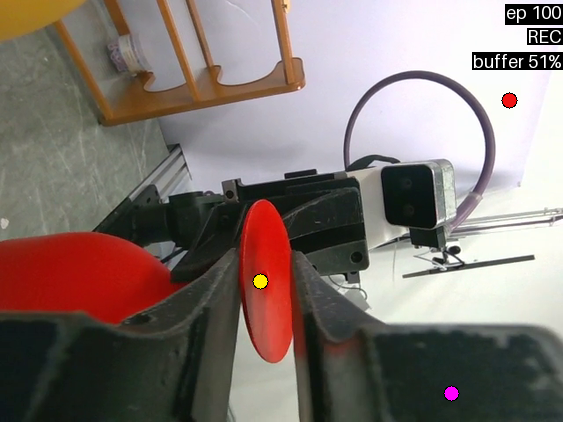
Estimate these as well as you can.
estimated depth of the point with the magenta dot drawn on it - 4 centimeters
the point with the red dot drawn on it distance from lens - 77 centimeters
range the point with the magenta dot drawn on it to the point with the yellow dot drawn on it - 12 centimeters
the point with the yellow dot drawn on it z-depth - 15 centimeters
